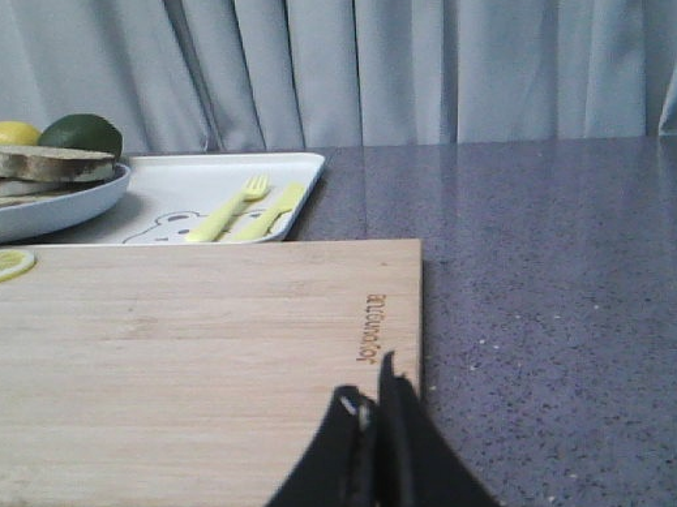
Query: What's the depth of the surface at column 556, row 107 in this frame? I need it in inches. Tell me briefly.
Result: Looks like 28.3 inches.
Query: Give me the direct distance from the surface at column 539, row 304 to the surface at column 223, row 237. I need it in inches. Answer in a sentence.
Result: It comes to 9.6 inches.
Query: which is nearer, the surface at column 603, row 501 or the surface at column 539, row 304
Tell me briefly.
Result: The surface at column 603, row 501.
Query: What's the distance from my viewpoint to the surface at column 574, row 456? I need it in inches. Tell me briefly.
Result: Close to 9.7 inches.
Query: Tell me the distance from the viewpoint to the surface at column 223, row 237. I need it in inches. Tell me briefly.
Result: About 19.4 inches from the camera.
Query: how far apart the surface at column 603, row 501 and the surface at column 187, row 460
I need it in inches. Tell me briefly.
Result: Roughly 5.9 inches.
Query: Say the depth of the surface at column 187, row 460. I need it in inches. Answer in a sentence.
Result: The depth is 9.4 inches.
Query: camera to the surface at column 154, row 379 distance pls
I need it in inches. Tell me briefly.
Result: Approximately 11.4 inches.
